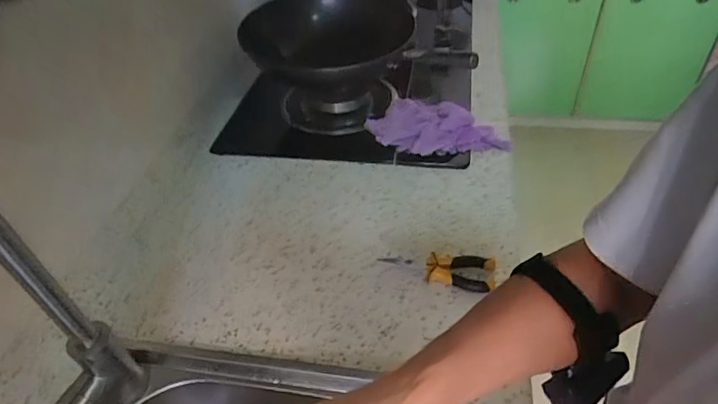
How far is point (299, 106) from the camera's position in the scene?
2.993ft

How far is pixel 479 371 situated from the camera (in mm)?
339

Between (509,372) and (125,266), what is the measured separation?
1.821ft

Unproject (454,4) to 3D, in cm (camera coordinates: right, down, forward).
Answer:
(28.5, -58.6, 144.2)

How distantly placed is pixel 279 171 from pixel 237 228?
12.9cm

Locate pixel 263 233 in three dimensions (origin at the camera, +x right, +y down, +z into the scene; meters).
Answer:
(-0.144, 0.048, 0.732)

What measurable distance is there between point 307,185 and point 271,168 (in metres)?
0.07

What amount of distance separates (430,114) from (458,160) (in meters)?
0.10

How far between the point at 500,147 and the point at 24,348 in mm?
746

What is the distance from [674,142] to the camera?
0.27 meters

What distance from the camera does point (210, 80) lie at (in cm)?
92.9

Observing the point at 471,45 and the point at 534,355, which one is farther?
the point at 471,45

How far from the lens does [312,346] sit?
1.928 feet

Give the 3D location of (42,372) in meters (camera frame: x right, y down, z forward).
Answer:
(-0.371, 0.200, 0.567)

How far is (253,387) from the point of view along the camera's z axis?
58.0 cm

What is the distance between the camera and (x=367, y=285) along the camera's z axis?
2.143ft

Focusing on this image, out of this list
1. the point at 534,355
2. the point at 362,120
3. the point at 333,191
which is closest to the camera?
the point at 534,355

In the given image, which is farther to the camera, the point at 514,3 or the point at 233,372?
the point at 514,3

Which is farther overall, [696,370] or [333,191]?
[333,191]

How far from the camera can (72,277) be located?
2.108 ft

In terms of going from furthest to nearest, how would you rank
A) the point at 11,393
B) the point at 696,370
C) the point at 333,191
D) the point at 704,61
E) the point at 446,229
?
1. the point at 704,61
2. the point at 333,191
3. the point at 446,229
4. the point at 11,393
5. the point at 696,370

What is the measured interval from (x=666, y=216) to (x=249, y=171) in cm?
66.1

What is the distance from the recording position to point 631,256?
317 millimetres
